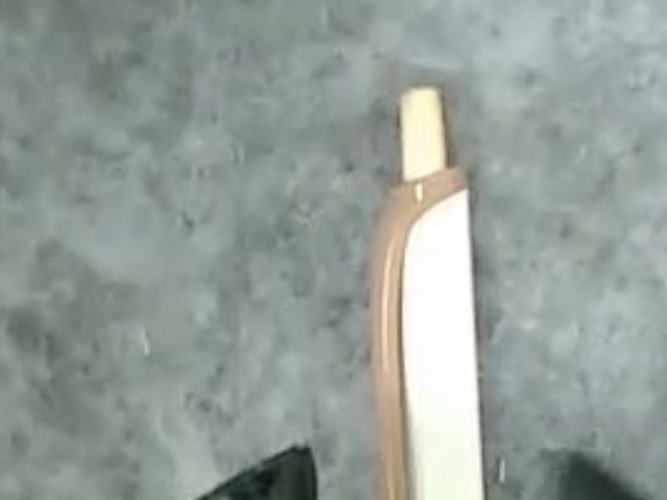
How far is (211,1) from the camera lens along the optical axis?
0.151 metres

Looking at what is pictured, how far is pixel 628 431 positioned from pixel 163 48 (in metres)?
0.083

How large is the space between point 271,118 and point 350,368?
0.036m

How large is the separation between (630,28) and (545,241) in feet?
0.102

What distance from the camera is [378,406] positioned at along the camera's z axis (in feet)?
0.506

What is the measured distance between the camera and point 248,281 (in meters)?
0.154

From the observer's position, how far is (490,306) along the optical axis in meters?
0.155

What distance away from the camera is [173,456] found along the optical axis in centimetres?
15.5

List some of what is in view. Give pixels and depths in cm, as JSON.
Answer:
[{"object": "beige pen", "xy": [433, 311], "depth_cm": 14.9}]

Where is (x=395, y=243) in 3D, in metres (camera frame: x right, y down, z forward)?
(0.008, -0.001, 0.150)

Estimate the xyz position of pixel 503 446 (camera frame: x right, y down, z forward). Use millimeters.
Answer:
(24, 28, 157)

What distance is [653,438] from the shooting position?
0.157 metres

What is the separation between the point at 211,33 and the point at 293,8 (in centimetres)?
1.1

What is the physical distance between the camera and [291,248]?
0.154 m

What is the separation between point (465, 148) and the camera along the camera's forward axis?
6.05 inches
